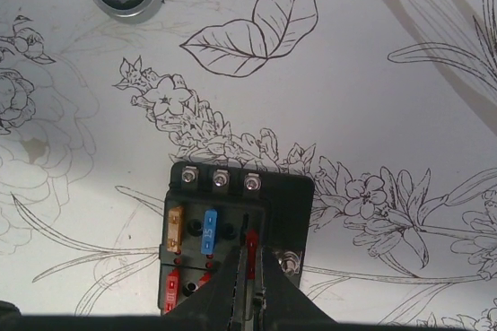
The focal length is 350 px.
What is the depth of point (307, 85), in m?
0.167
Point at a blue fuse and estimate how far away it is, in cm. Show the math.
Location: (209, 228)
Edges: (207, 254), (211, 209)
Apparent size = √((211 − 207)² + (254 − 209)²) = 45 px
Real size ≈ 2.1 cm
Depth = focal length × real size / apparent size = 350 × 2.1 / 45 = 16.3 cm
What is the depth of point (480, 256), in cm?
18.0
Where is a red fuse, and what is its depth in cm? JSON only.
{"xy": [173, 278], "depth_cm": 16.8}
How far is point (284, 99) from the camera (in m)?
0.168
